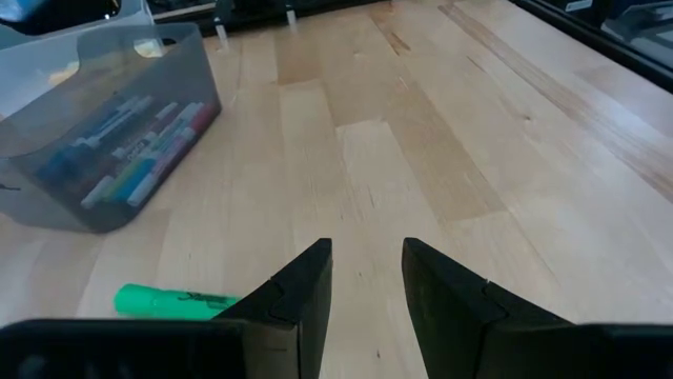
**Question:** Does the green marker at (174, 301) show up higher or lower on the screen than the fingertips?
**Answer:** lower

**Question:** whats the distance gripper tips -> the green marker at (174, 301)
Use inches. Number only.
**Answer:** 5.2

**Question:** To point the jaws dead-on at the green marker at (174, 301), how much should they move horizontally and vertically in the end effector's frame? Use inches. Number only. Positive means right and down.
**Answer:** (-4.0, 2.5)

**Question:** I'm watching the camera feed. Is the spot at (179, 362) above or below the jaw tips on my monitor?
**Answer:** below

